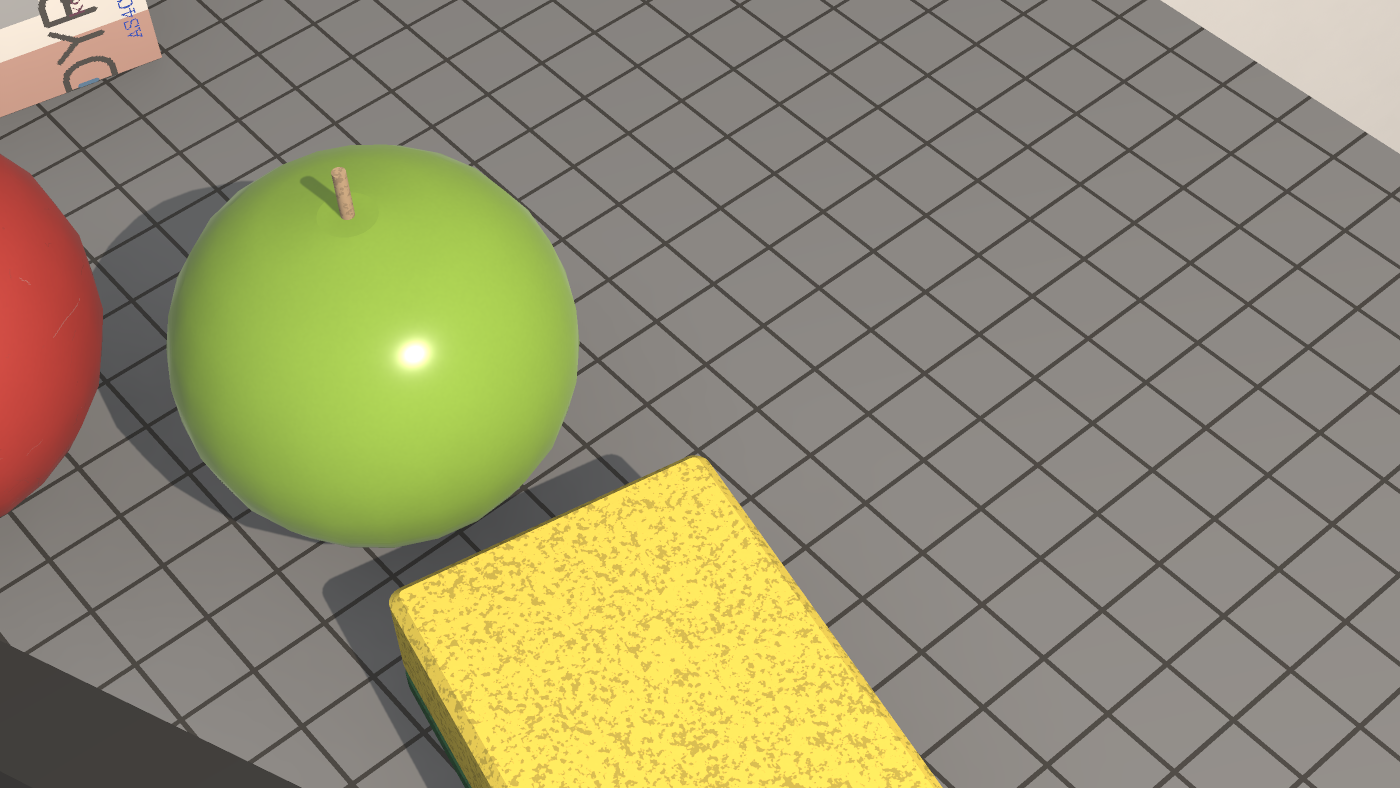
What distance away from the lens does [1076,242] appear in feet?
1.491

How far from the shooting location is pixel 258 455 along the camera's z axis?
369 mm

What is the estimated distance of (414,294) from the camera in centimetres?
36.3

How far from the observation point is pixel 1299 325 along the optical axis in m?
0.438

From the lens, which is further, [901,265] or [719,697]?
[901,265]

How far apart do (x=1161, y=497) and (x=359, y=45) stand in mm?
212

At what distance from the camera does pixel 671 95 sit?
1.594 ft

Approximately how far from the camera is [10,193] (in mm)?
384

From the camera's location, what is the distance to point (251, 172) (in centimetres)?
47.4

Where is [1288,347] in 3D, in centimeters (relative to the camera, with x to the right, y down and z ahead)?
(11.8, -0.9, 43.5)

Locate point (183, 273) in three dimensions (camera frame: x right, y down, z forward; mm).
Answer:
(-91, -21, 383)

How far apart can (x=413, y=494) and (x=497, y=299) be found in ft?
0.120

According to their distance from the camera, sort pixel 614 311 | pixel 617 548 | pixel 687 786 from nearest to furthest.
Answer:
pixel 687 786, pixel 617 548, pixel 614 311

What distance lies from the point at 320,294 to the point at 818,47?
173 millimetres

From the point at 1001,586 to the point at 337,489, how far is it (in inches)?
4.83

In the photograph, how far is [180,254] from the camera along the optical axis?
18.05 inches

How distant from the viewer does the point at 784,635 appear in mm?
361

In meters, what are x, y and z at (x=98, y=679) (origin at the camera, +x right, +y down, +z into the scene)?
(-0.109, 0.052, 0.392)

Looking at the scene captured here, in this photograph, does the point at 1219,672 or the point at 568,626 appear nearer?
the point at 568,626

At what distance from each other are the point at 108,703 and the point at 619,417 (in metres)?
0.189

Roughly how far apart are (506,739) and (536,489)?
0.077 m

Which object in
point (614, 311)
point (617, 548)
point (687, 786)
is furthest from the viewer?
point (614, 311)
